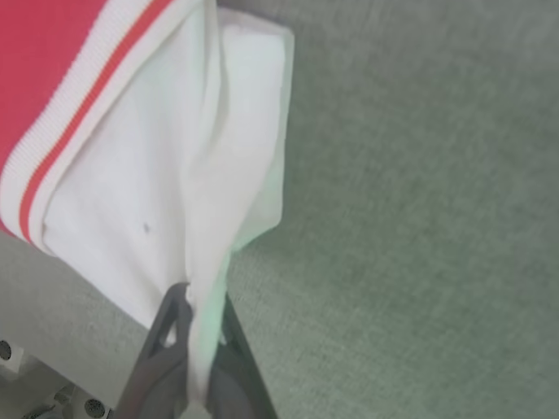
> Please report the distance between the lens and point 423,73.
around 12.8cm
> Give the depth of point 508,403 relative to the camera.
around 14.5cm
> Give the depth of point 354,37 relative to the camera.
around 12.8cm
